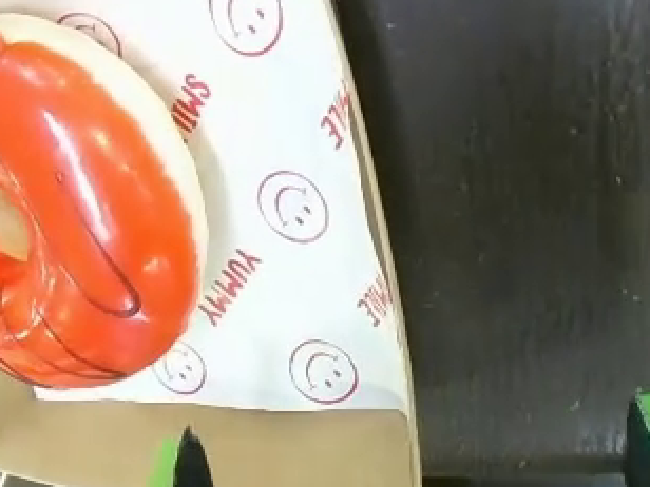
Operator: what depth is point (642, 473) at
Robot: 5.1 in
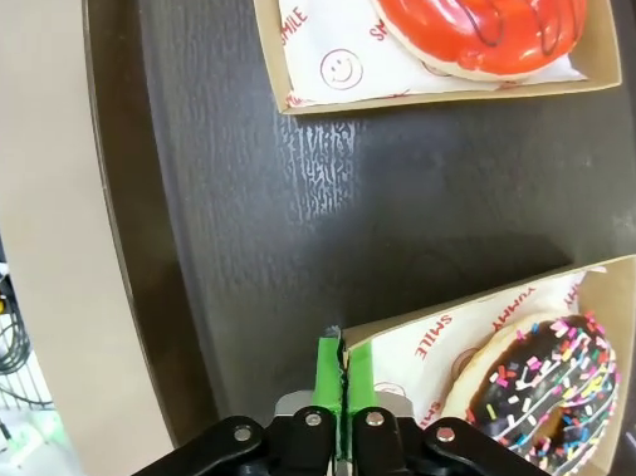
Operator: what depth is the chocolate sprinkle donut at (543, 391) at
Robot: 6.2 in
